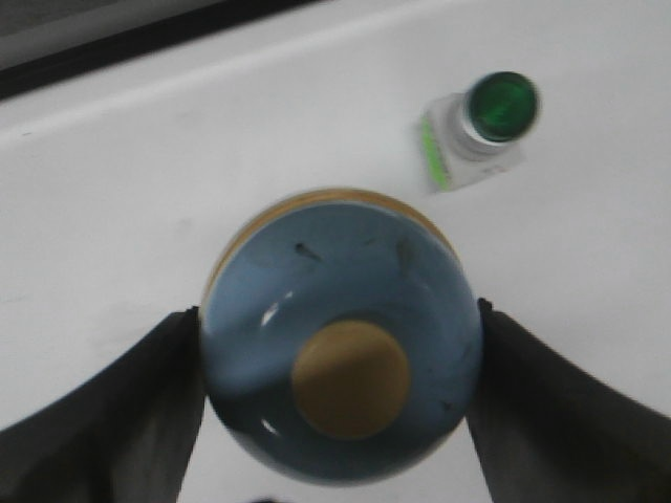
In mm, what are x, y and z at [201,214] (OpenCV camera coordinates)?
(-65, -7, 247)

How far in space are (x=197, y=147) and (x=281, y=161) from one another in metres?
0.041

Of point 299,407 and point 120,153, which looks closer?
point 299,407

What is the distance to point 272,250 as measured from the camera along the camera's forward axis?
9.2 centimetres

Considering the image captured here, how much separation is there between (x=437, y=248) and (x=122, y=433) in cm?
6.2

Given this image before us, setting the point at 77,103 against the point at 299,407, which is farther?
the point at 77,103

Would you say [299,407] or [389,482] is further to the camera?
[389,482]

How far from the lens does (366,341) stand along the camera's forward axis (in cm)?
8.7

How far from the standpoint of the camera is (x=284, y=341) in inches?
3.44

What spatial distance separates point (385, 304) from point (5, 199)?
0.225 metres

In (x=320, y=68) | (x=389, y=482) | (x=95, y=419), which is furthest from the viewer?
(x=320, y=68)

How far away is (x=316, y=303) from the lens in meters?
0.087

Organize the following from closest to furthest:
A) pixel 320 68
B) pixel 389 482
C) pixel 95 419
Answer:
pixel 95 419
pixel 389 482
pixel 320 68

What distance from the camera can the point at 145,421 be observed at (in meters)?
0.085

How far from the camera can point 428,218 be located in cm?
25.2

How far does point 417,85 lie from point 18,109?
194 mm

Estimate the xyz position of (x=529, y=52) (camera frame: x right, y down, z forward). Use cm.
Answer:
(9.8, -8.9, 26.4)

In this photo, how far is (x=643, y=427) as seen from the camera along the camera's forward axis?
70mm

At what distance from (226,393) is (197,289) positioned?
0.515 feet

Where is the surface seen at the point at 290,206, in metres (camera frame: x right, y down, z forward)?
(-0.009, -0.004, 0.101)

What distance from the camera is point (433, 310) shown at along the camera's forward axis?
0.300 feet

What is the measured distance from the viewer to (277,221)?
9.6cm

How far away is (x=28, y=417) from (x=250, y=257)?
0.040 metres
